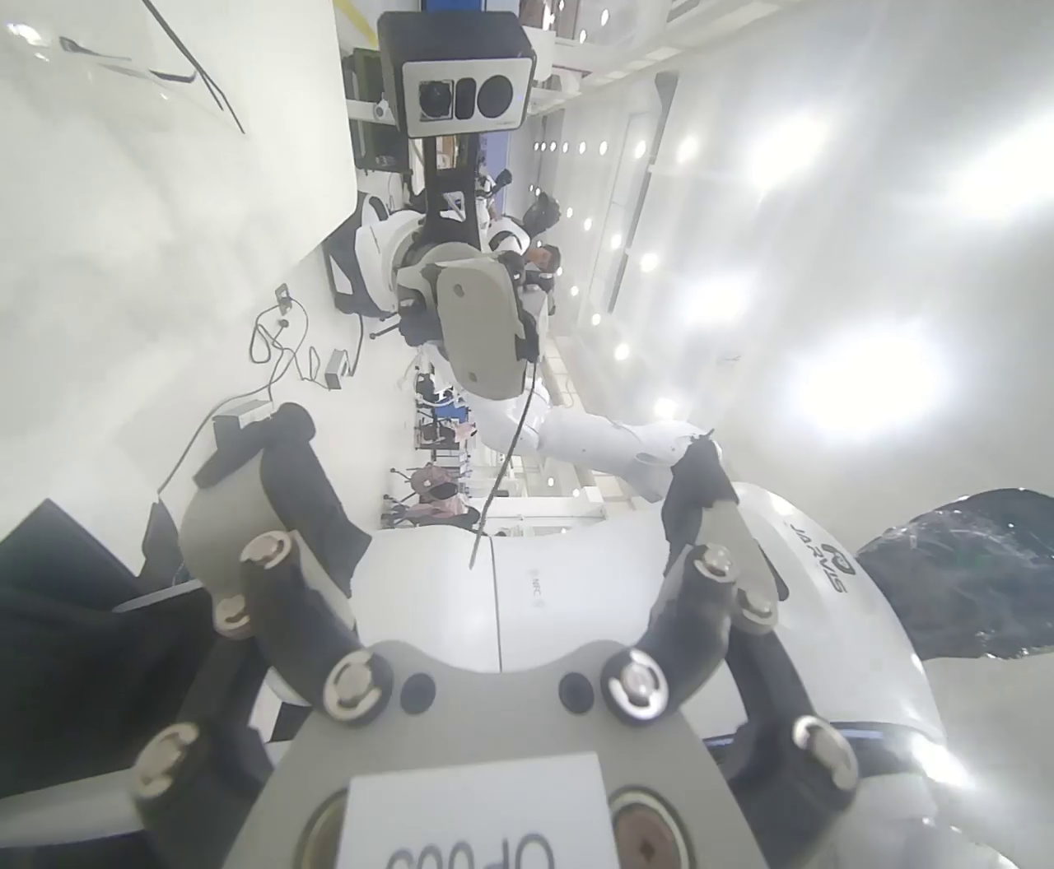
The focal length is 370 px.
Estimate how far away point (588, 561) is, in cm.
38.6
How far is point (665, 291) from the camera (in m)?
5.067
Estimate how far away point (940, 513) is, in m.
0.462
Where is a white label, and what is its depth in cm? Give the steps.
Position in the image: (539, 813)
Endpoints: (347, 810), (608, 810)
Span in pixels = 608 - 347 = 261 px
True span ≈ 3.3 cm
Distance from the camera = focal length × true span / span in pixels = 370 × 3.3 / 261 = 4.7 cm
